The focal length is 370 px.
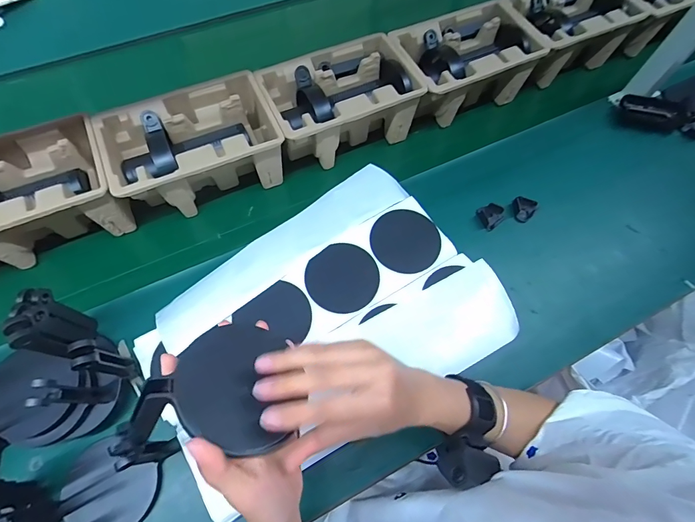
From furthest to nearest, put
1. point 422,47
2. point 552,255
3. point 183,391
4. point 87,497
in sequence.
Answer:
point 422,47
point 552,255
point 87,497
point 183,391

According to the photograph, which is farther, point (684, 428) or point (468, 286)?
point (684, 428)

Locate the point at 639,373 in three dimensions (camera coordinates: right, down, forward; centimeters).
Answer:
(61.8, 23.7, 79.3)

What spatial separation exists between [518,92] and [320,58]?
1.214ft

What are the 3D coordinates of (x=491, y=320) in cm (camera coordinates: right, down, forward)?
(18.4, 7.5, 47.7)

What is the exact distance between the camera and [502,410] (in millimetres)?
368

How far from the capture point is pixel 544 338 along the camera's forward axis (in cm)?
50.9

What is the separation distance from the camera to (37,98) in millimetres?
866

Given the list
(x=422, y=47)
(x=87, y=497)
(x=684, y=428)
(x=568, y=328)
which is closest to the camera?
(x=87, y=497)

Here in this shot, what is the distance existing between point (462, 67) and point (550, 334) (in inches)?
16.57

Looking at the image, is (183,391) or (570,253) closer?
(183,391)

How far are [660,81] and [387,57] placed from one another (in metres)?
0.488

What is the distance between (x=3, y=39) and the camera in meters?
0.742

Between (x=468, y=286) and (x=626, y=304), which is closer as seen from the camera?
(x=468, y=286)

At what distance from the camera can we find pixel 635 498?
22.0 cm

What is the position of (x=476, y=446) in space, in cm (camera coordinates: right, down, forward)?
(11.8, 17.0, 34.4)

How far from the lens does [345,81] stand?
600 millimetres

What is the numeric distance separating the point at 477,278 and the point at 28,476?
0.566m

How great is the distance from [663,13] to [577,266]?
19.96 inches

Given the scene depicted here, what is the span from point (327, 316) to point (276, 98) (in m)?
0.356

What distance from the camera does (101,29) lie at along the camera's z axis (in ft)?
2.996

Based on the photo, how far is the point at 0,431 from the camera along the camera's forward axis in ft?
1.295

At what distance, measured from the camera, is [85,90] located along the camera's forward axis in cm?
100.4
